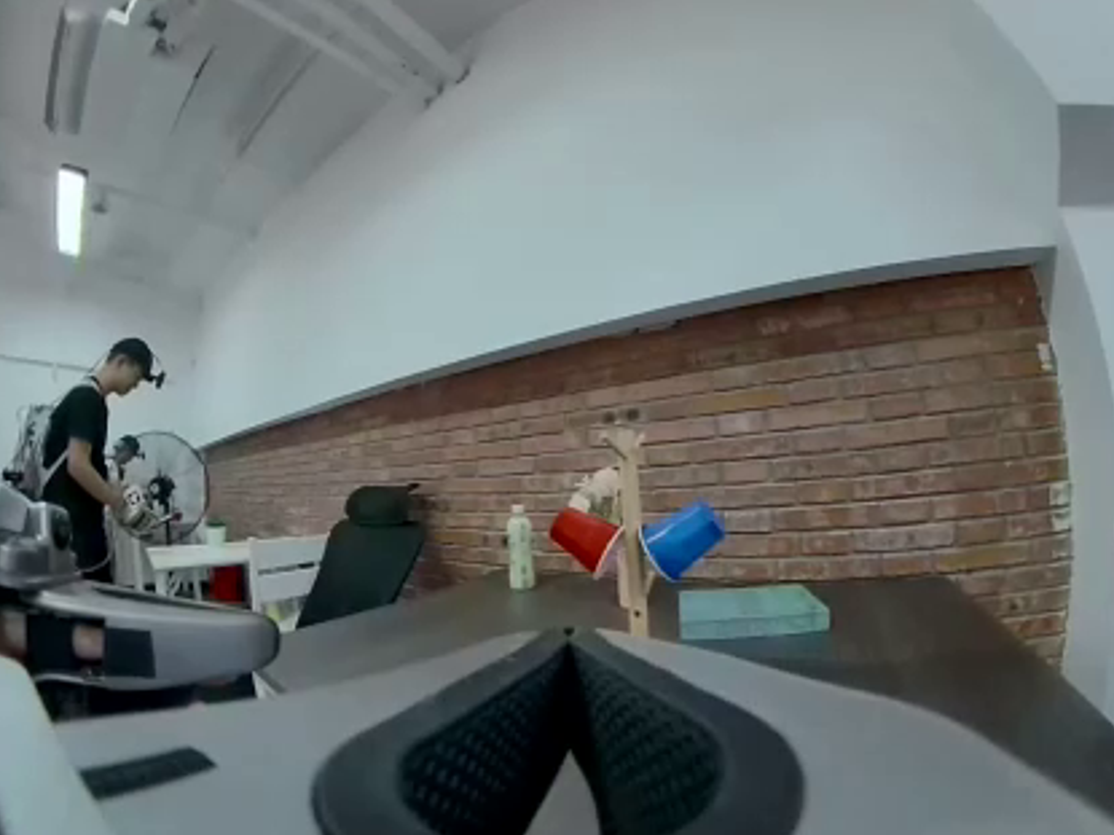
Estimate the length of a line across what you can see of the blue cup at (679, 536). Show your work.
Physical size ≈ 8.3 cm
Opposite edges: (652, 562), (709, 509)
Size in the image = √((709 - 652)² + (562 - 509)²) = 78 px
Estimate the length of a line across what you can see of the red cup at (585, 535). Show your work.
Physical size ≈ 8.0 cm
Opposite edges: (559, 516), (613, 556)
Size in the image = √((613 - 559)² + (556 - 516)²) = 67 px
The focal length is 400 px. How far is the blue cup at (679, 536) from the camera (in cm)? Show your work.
Distance = focal length × physical size / size in the image = 400 × 8.3 / 78 = 42.6 cm
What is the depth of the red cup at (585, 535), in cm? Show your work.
Distance = focal length × physical size / size in the image = 400 × 8.0 / 67 = 47.8 cm
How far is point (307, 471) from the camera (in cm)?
203.2
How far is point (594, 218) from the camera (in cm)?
103.5
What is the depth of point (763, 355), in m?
0.921
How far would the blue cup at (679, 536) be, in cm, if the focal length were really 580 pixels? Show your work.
Distance = focal length × physical size / size in the image = 580 × 8.3 / 78 = 61.7 cm
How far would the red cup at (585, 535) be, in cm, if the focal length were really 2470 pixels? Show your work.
Distance = focal length × physical size / size in the image = 2470 × 8.0 / 67 = 294.9 cm
